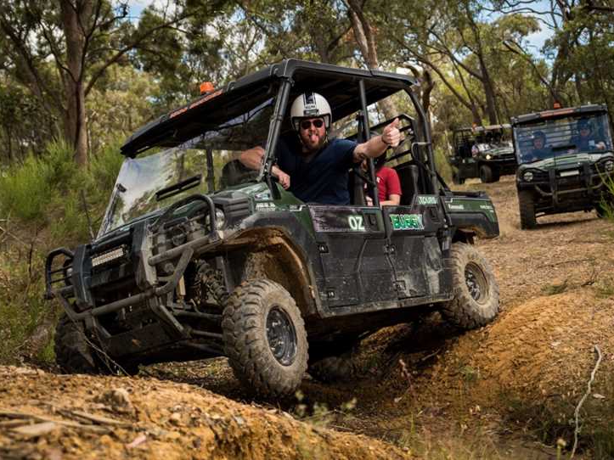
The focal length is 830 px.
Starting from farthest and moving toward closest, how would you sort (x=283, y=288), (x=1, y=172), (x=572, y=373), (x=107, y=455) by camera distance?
(x=1, y=172)
(x=572, y=373)
(x=283, y=288)
(x=107, y=455)

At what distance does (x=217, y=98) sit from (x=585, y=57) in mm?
27216

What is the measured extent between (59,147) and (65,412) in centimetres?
816

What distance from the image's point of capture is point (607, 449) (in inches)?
215

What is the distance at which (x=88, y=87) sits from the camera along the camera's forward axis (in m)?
18.4

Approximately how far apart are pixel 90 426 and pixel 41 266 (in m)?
6.38

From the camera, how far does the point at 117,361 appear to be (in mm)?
5546

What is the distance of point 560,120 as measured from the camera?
15.8 m

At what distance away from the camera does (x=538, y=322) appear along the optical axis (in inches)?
282

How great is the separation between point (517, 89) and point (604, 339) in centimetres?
4448

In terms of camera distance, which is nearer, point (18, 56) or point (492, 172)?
point (18, 56)

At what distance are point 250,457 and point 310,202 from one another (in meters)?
2.83

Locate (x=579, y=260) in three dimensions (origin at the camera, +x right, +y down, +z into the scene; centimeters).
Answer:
(325, 37, 987)

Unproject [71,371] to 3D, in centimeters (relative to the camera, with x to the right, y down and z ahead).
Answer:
(-157, 95, 554)

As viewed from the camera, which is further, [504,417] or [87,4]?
[87,4]

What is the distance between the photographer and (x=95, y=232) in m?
9.65

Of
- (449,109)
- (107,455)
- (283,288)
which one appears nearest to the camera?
(107,455)

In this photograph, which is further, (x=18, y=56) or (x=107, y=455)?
(x=18, y=56)

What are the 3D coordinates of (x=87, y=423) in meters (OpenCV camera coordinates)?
(-0.78, 0.69, 2.94)

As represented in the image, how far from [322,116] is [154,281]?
1.94 metres

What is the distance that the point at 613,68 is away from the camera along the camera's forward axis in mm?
30565

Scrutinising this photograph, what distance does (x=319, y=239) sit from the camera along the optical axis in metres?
5.55

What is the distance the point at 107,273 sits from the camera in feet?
16.9
